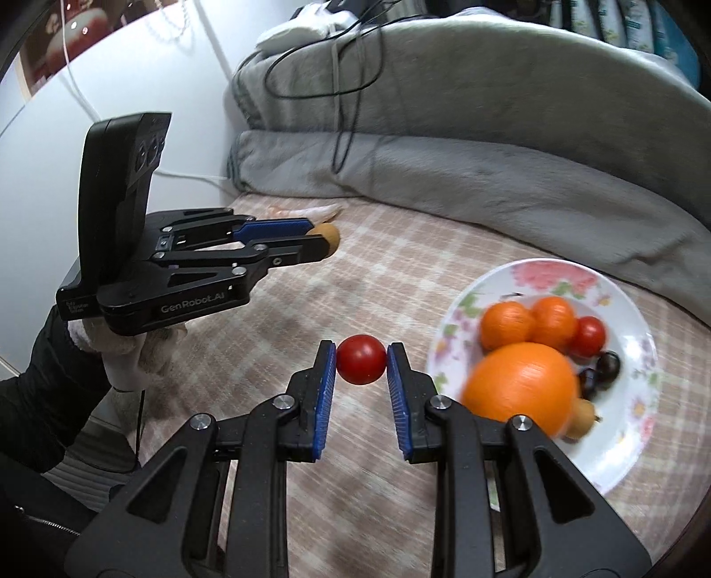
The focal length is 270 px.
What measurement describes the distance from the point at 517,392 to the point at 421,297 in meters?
0.13

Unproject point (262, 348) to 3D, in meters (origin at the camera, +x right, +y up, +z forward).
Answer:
(-0.085, -0.061, 0.231)

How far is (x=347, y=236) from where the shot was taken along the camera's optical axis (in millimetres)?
294

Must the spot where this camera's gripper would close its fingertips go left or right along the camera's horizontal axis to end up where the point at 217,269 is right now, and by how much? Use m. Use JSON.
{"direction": "left", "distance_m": 0.072}

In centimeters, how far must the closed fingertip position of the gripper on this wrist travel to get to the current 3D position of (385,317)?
9.7

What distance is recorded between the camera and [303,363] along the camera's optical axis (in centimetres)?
21.4

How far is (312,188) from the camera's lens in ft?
1.14

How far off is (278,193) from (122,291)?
0.32m

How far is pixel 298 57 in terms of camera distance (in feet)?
0.84

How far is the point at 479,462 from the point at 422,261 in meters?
0.21

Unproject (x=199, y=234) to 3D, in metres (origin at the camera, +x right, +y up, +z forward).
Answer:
(-0.113, 0.033, 0.169)

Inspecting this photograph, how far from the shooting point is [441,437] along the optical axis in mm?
68

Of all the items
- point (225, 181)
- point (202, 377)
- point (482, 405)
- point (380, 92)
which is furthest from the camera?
point (225, 181)

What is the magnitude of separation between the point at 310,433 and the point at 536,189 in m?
0.25

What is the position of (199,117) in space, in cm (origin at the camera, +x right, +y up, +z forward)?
(-25.9, 26.8, 33.3)

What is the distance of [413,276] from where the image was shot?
0.789ft

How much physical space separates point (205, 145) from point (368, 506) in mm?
511

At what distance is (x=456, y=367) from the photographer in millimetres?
159

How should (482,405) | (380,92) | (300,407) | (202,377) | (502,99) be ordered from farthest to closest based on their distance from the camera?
(380,92)
(202,377)
(502,99)
(482,405)
(300,407)

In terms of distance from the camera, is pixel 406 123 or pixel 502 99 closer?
pixel 502 99

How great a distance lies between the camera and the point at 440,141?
9.57 inches

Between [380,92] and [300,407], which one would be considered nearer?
[300,407]

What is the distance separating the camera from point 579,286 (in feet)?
0.52

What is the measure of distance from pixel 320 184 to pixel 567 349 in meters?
0.32

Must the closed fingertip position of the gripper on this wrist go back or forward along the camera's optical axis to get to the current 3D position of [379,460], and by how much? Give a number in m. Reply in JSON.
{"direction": "forward", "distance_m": 0.024}

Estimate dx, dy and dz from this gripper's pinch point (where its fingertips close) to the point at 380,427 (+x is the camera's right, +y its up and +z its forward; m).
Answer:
(0.014, -0.065, 0.040)

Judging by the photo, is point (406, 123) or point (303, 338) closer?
point (303, 338)
